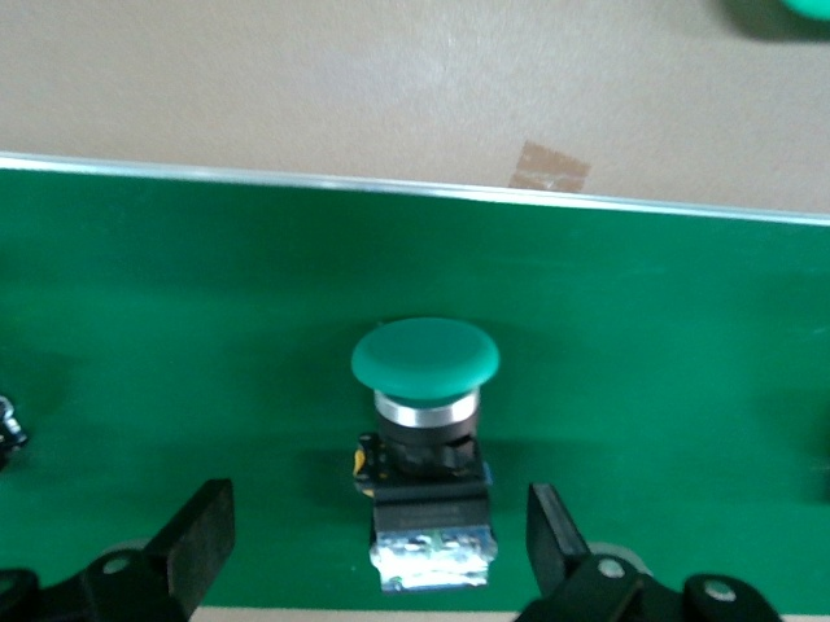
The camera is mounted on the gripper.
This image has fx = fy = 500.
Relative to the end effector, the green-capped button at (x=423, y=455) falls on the right.
